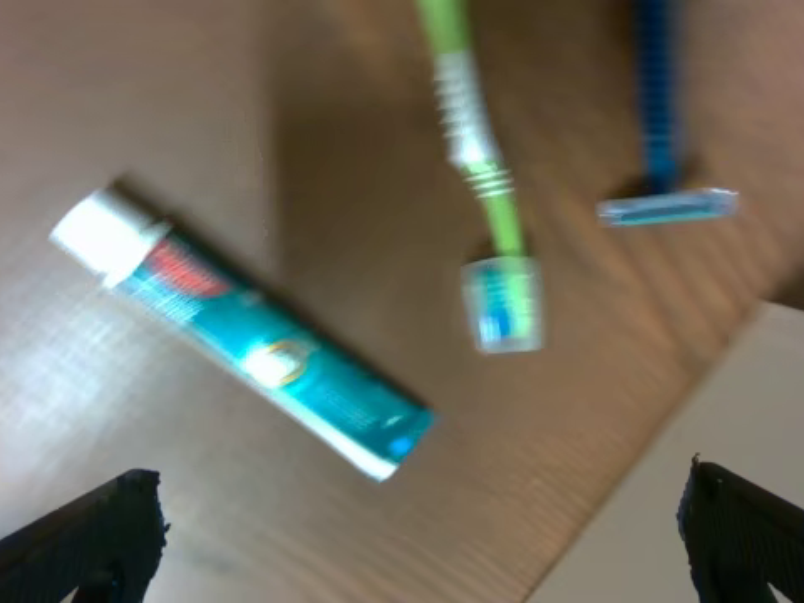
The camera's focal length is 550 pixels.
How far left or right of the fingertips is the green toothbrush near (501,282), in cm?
right: 3.5
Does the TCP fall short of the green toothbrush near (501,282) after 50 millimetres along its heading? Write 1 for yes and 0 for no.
1
